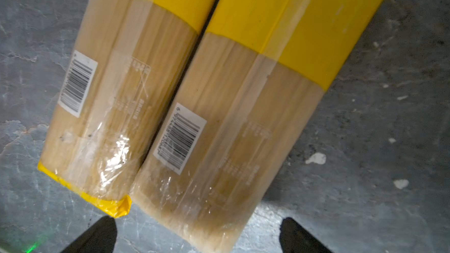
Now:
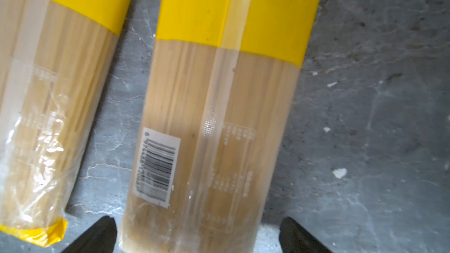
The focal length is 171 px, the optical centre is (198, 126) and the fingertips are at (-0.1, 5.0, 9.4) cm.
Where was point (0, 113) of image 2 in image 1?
[96, 96]
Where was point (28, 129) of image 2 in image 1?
[119, 112]
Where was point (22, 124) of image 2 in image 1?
[115, 108]
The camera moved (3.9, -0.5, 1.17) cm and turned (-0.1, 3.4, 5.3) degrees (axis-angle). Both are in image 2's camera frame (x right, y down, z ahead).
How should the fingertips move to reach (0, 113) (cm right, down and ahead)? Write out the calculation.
In image 1: (96, 96)
Lens distortion: small
Without the rotation = (96, 96) rotated by (0.1, -3.4, -5.3) degrees = (79, 105)
Parallax in x = 79 - 0 = 79 px
Pixels from centre = 79 - 198 = -119 px
Depth = (focal length * move right - pixels from centre * move ahead) / parallax = (171 * 3.9 - (-119) * 1.17) / 79 = (666.9 - (-139.23)) / 79 = 806.13 / 79 = 10.2 cm
Right of the camera = (x - centre x) * depth / focal length = (0 - 198) * 10.2 / 171 = -11.8 cm
Down from the camera = (y - centre y) * depth / focal length = (113 - 126) * 10.2 / 171 = -0.8 cm
From the fingertips = (right, down, depth) - fingertips = (-11.8, -0.8, 10.2) - (-0.1, 5.0, 9.4) = (-11.7, -5.8, 0.8) cm
Would closing now pinch that exact spot? no
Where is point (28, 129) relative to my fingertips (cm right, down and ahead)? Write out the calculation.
In image 1: (119, 112)
Lens distortion: small
Without the rotation = (119, 112) rotated by (0.1, -3.4, -5.3) degrees = (105, 119)
Parallax in x = 105 - 28 = 77 px
Pixels from centre = 105 - 198 = -93 px
Depth = (focal length * move right - pixels from centre * move ahead) / parallax = (171 * 3.9 - (-93) * 1.17) / 77 = (666.9 - (-108.81)) / 77 = 775.71 / 77 = 10.1 cm
Right of the camera = (x - centre x) * depth / focal length = (28 - 198) * 10.1 / 171 = -10.0 cm
Down from the camera = (y - centre y) * depth / focal length = (129 - 126) * 10.1 / 171 = 0.2 cm
From the fingertips = (right, down, depth) - fingertips = (-10.0, 0.2, 10.1) - (-0.1, 5.0, 9.4) = (-9.9, -4.8, 0.7) cm
Would closing now pinch that exact spot? no
